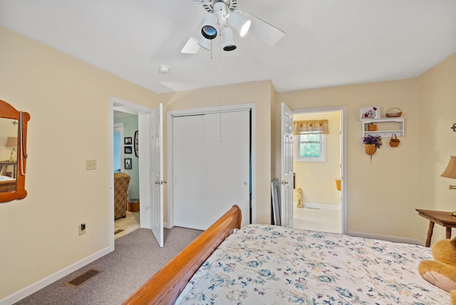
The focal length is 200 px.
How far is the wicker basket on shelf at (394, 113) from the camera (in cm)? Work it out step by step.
Edge pixels: (385, 113), (402, 112)
True size ≈ 24.2 cm
Size in pixels = sqrt((402 - 385)^2 + (113 - 112)^2) = 17 px
Distance from the camera = focal length * true size / size in pixels = 200 * 24.2 / 17 = 284.7 cm
